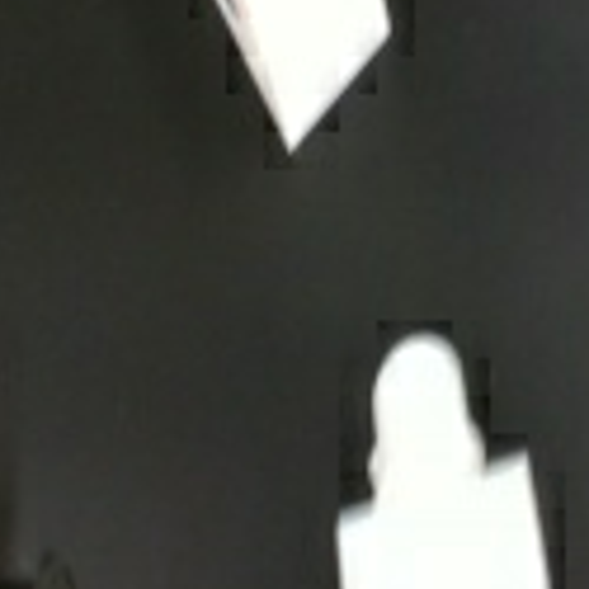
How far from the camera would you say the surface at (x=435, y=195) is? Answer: 7.8 inches
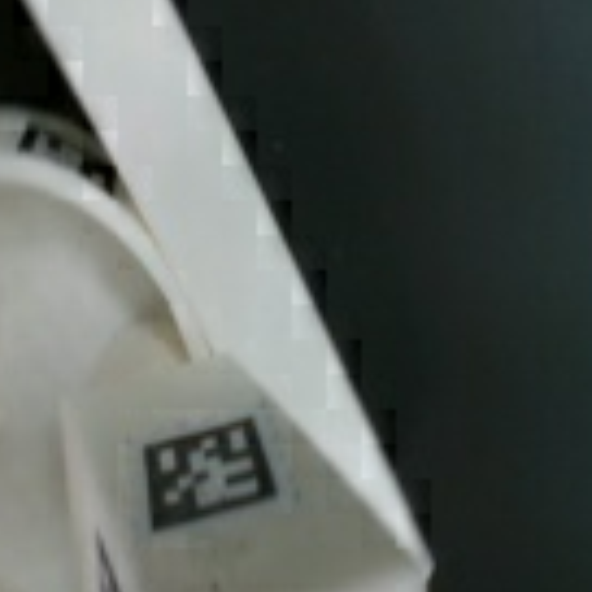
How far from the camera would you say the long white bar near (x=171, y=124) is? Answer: 5.4 inches
